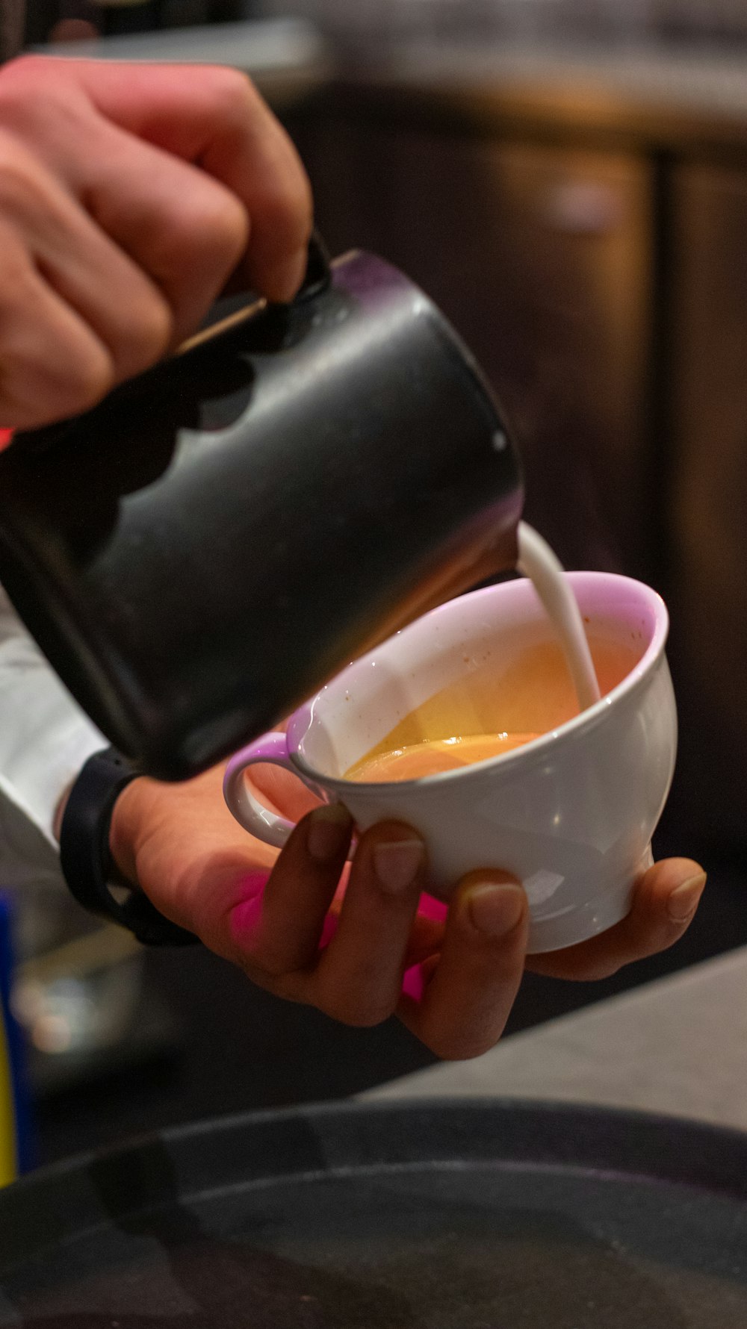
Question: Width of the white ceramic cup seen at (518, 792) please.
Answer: 3.9 in

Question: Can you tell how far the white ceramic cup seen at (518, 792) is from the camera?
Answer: 19.3 in

